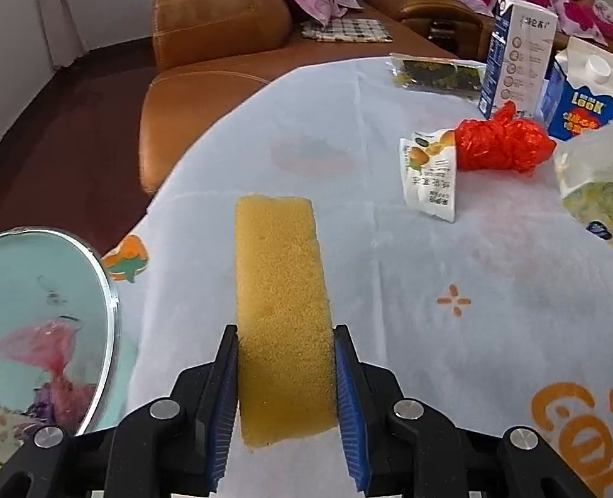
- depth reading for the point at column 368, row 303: 201 millimeters.
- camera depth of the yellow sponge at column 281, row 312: 117 millimeters.
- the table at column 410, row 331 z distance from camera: 191 millimeters.
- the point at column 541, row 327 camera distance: 191 millimeters.
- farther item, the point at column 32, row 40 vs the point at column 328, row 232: The point at column 32, row 40.
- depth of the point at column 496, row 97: 336 millimeters.
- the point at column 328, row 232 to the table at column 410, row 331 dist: 78 millimeters.
